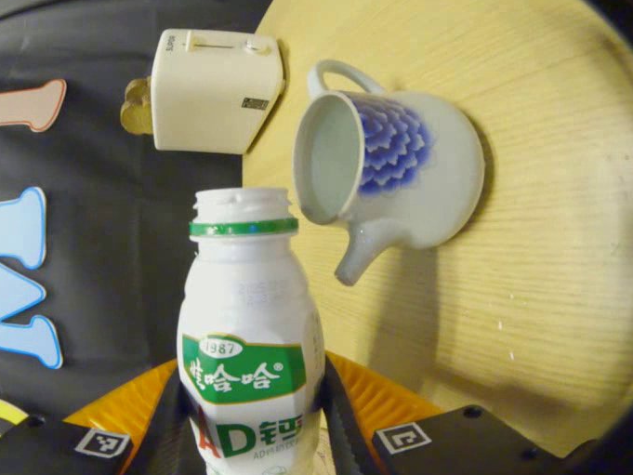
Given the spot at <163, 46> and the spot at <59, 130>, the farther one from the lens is the spot at <59, 130>.
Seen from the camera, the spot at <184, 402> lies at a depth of 97 millimetres.
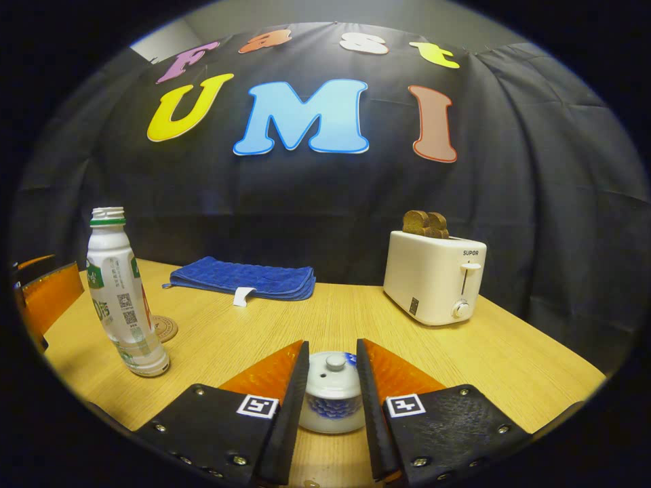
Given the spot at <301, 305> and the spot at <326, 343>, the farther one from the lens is the spot at <301, 305>.
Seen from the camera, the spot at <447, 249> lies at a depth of 289 millimetres.
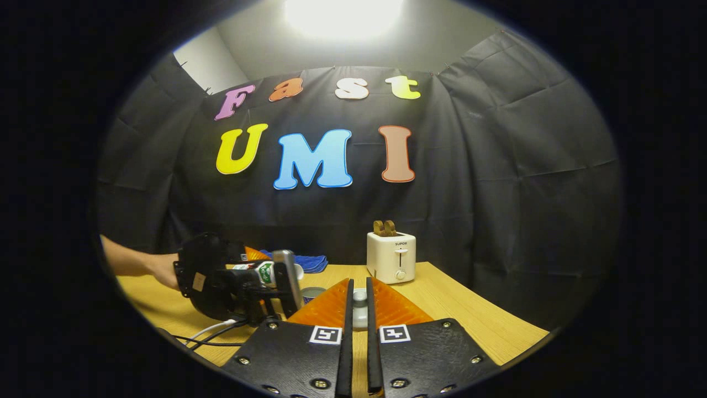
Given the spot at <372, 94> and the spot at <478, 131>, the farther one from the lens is the spot at <372, 94>.
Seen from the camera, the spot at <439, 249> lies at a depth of 671 millimetres.
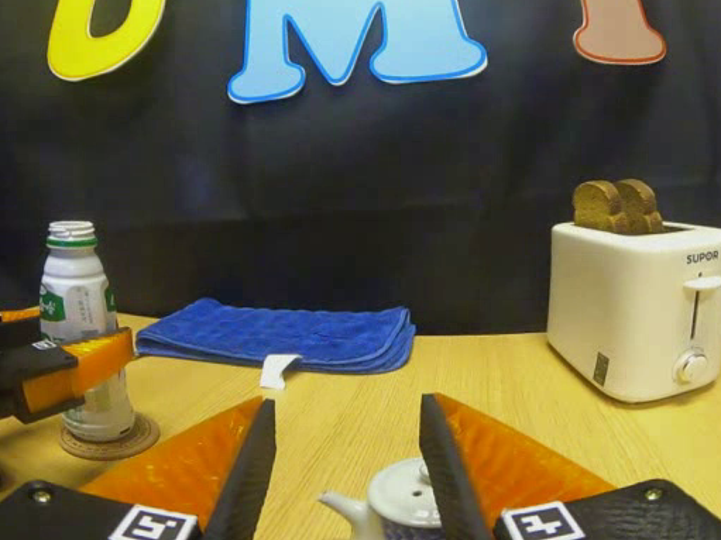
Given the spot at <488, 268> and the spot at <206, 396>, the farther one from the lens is the spot at <488, 268>.
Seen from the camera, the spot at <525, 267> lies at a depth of 567 millimetres.
